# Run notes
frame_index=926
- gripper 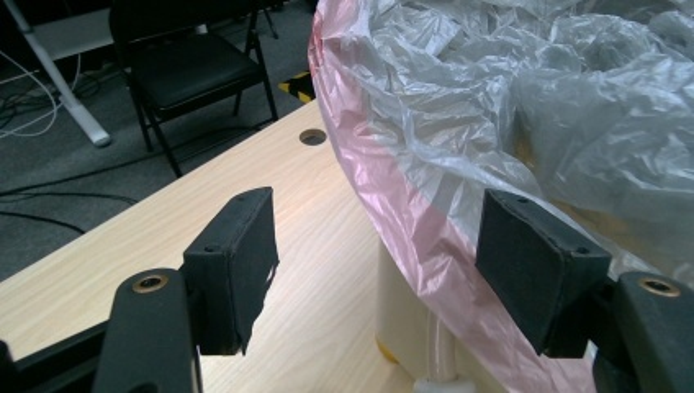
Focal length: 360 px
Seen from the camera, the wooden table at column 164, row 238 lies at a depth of 19.3 inches.
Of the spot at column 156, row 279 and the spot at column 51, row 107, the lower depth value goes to the spot at column 156, row 279.
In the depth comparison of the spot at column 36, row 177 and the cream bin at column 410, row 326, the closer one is the cream bin at column 410, row 326.
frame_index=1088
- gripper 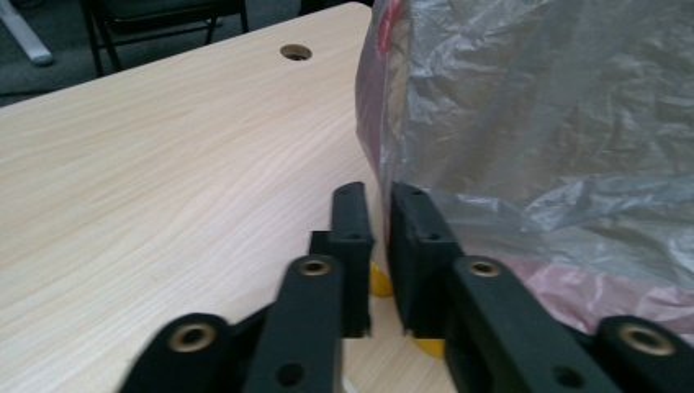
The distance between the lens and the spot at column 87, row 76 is 54.1 inches.
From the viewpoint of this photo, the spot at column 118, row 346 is 10.1 inches away.
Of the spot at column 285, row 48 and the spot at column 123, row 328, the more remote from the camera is the spot at column 285, row 48.
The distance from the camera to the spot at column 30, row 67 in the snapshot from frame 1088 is 53.3 inches.
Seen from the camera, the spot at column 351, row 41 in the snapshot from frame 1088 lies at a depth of 23.8 inches.
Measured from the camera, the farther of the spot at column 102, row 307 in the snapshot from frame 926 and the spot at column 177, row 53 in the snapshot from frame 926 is the spot at column 177, row 53 in the snapshot from frame 926.
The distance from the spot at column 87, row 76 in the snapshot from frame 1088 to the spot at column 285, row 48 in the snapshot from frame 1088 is 49.2 inches.
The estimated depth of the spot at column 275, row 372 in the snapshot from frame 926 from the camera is 14.8 inches.
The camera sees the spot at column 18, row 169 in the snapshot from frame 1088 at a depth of 13.3 inches.
